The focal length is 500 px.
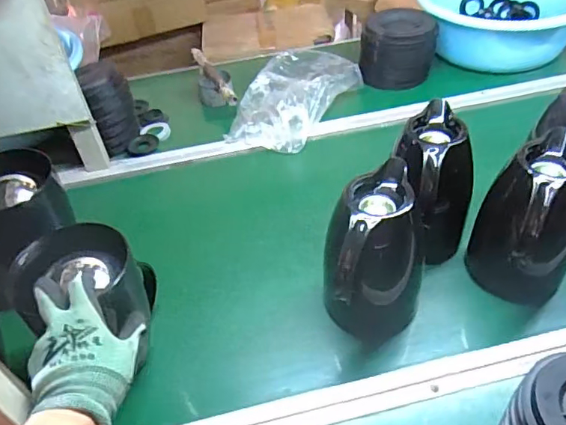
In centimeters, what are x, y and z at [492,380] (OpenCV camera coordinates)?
(25.1, 20.1, 59.3)

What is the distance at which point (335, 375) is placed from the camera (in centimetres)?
64.3

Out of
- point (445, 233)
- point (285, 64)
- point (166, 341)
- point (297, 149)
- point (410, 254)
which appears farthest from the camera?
point (285, 64)

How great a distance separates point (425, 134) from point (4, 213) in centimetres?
57.1

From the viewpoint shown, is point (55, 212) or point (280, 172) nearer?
point (55, 212)

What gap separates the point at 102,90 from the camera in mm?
923

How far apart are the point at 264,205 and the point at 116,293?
495 millimetres

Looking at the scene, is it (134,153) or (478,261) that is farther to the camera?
(134,153)

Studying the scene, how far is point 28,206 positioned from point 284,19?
4.345 feet

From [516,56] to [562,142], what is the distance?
579mm

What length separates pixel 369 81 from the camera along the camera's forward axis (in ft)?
3.659

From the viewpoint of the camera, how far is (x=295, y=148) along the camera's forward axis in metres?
0.943

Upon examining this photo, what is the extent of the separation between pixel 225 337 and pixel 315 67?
639 mm

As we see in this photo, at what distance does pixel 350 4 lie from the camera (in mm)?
2646

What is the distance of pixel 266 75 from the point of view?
1.106 meters

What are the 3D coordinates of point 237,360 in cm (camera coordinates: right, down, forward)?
(-6.0, 19.5, 65.3)

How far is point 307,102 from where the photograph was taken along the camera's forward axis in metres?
0.973

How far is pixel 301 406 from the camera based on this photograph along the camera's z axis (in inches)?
23.49

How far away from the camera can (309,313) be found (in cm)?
70.0

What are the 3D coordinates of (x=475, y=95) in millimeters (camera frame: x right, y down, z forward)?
(402, -245, 1037)

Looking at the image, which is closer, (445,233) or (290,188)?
(445,233)

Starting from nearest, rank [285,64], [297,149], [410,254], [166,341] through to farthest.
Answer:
[410,254]
[166,341]
[297,149]
[285,64]

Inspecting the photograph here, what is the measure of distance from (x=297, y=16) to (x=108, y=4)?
24.71 inches
